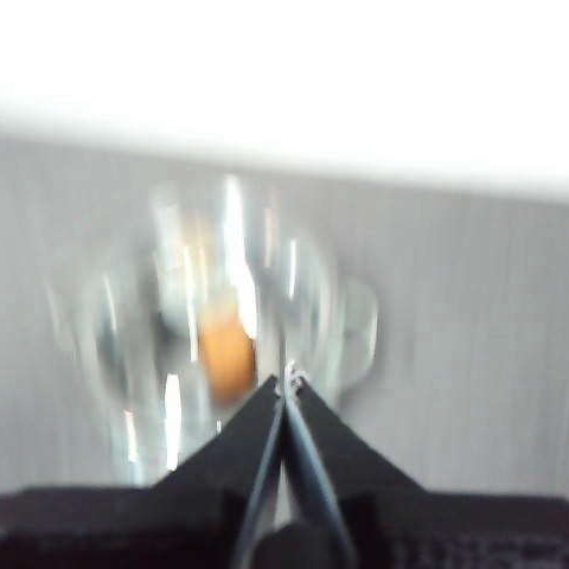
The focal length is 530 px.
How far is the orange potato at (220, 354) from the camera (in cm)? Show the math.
Physical size ≈ 5.0 cm
Edge pixels: (201, 359), (253, 346)
Size in the image = √((253 - 201)² + (359 - 346)²) = 54 px
Distance = focal length × physical size / size in the image = 530 × 5.0 / 54 = 49.1 cm
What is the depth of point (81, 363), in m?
0.449
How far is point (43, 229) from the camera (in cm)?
74.5
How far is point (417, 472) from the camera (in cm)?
50.5
